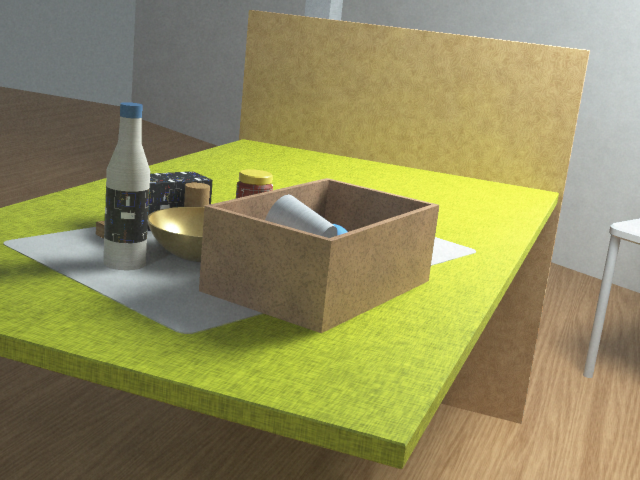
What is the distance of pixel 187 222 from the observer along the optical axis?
1415 millimetres

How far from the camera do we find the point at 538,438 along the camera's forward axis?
2.206m

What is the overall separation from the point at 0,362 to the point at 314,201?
1289mm

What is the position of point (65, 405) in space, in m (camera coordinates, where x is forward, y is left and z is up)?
(2.121, 0.608, -0.395)

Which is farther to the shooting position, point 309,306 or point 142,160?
point 142,160

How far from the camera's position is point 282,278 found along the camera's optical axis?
3.687 feet

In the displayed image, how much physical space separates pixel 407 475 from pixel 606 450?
1.805ft

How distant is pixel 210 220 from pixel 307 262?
158 mm

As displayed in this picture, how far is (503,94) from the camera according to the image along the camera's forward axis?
6.894ft

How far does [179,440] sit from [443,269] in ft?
2.913

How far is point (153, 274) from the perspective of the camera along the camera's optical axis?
49.32 inches

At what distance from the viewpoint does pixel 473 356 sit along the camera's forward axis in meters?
2.276

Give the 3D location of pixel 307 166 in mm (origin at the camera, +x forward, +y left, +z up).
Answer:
(2105, 30, 174)

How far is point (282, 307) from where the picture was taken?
1.132m

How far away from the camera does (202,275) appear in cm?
119.8

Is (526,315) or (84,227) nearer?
(84,227)

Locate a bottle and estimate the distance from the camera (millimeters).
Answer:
[127, 195], 1227 millimeters

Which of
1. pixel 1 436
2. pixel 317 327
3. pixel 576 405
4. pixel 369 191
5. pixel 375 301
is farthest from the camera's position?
pixel 576 405
